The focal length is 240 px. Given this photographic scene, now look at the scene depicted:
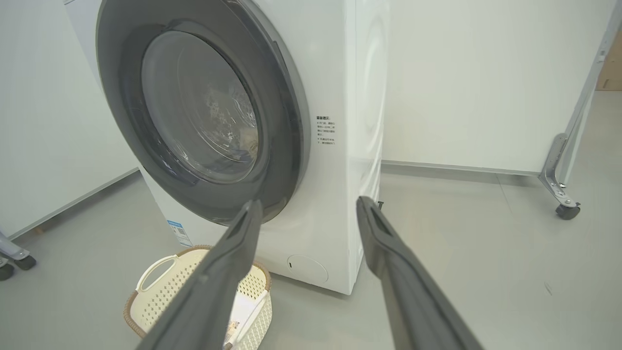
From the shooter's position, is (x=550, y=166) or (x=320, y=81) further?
(x=550, y=166)

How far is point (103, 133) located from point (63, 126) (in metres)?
0.171

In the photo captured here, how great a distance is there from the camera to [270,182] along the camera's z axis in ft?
1.454

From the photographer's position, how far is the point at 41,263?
84.3 centimetres

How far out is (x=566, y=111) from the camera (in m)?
0.763

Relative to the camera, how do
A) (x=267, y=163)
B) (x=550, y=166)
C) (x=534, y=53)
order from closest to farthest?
(x=267, y=163) < (x=534, y=53) < (x=550, y=166)

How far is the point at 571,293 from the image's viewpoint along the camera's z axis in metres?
0.547

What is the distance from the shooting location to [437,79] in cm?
84.3

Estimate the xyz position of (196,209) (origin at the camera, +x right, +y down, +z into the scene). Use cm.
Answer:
(-27.1, 8.5, 57.5)

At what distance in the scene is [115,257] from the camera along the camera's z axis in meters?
0.833

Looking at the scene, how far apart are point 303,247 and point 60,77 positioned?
4.247 ft

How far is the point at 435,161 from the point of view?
0.993m

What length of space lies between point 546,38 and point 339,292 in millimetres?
953

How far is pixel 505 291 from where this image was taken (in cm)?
57.9

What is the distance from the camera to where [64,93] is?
3.337 feet

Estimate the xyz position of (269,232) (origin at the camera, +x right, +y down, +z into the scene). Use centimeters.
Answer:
(-9.5, 13.9, 57.1)

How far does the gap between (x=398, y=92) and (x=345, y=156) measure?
2.118 ft

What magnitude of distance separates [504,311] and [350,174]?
509 mm

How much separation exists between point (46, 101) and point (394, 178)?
152.6 cm

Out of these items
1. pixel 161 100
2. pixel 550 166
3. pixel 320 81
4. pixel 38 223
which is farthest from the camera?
pixel 38 223

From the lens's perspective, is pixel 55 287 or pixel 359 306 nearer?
pixel 359 306

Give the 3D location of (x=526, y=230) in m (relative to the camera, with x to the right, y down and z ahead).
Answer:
(0.679, 0.177, 0.739)
